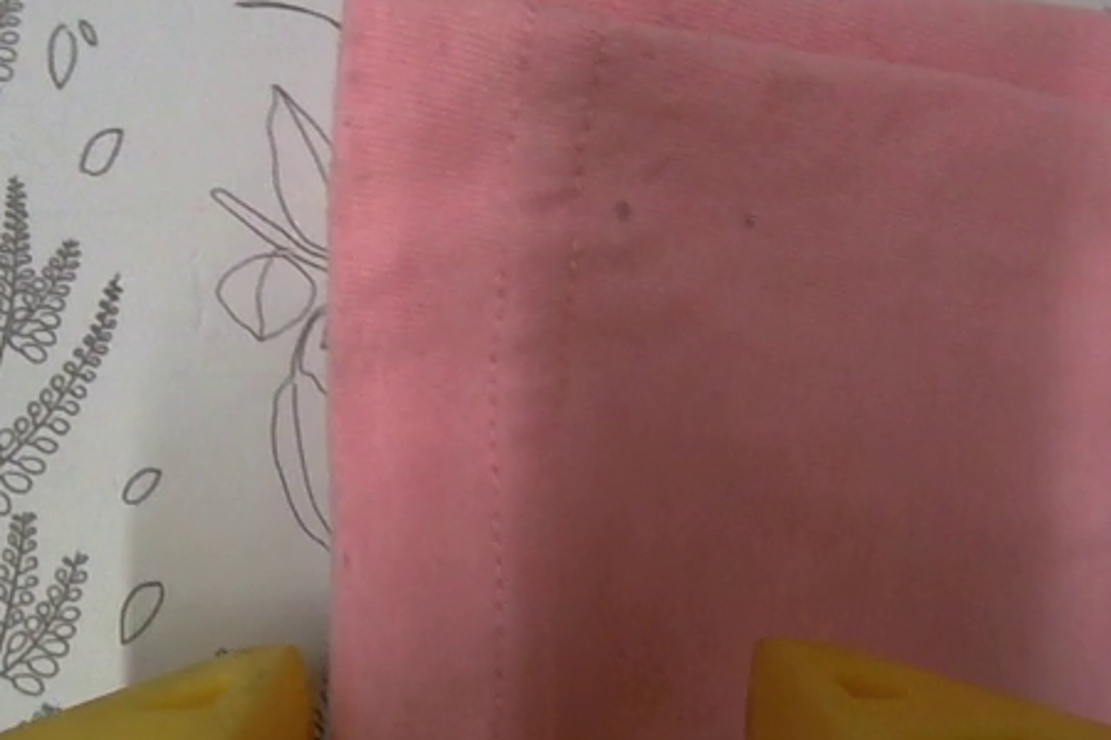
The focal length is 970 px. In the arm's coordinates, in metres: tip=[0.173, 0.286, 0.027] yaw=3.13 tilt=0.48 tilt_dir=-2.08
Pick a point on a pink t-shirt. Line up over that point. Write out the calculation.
Pink t-shirt: at (810, 372)
Spot straight below the gripper: (517, 666)
Offset right in the image ≈ 0.034 m
Offset up in the image ≈ 0.028 m
Image right, in the arm's axes = (cos(yaw), sin(yaw)) = (cos(3.13), sin(3.13)) = (-1.000, 0.012)
Image up, in the arm's axes = (-sin(yaw), cos(yaw)) = (-0.012, -1.000)
Move = offset right × image right + offset up × image up = 0.034 × (-1.000, 0.012) + 0.028 × (-0.012, -1.000) = (-0.034, -0.028) m
Target = tip + move = (0.173, 0.286) + (-0.034, -0.028) = (0.139, 0.258) m
Distance to move = √((-0.034)² + (-0.028)²) = 0.044 m
Lined up to begin with (within 0.02 m)? 0.044 ≥ 0.02, so no
